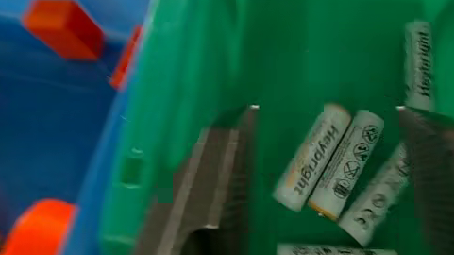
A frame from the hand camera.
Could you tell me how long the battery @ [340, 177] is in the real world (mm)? Probably 53mm.
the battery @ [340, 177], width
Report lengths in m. About 0.014m across.
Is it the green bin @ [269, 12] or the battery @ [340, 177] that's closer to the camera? The battery is closest.
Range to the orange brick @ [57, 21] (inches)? Approximately 7.1in.
